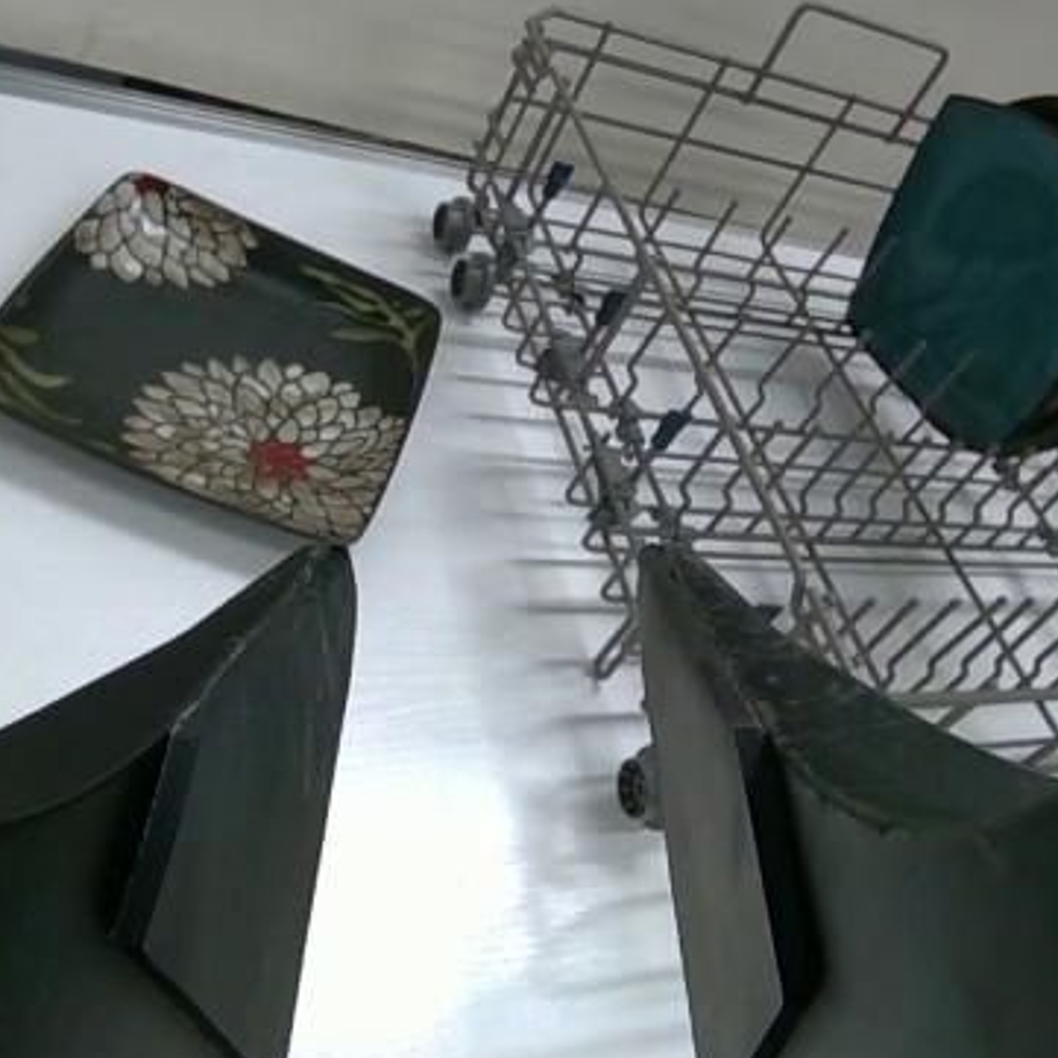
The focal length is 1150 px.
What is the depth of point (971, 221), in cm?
72.2
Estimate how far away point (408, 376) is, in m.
0.60
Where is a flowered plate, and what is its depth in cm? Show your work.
Location: (186, 344)
Edge pixels: (32, 273), (403, 442)
Size in pixels = sqrt((403 - 32)^2 + (442 - 273)^2) = 408 px
Physical size: about 19.1 cm
Distance = focal length * physical size / size in pixels = 1150 * 19.1 / 408 = 53.8 cm
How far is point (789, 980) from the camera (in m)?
0.07
